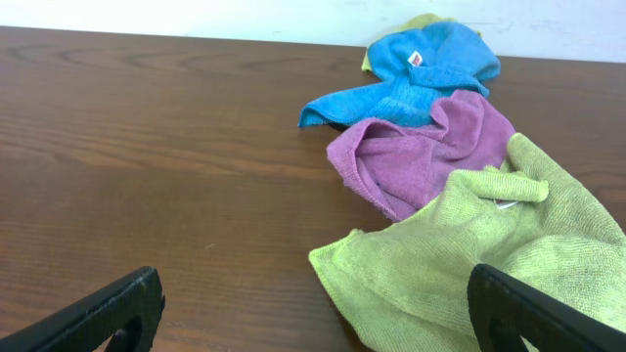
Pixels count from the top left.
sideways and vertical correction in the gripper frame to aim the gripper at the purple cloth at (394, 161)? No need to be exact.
right 8 cm, down 4 cm

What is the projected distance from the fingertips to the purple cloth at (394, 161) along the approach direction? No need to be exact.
20 cm

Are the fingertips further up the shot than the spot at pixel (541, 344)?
yes

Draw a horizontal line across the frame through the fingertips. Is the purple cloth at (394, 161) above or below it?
above

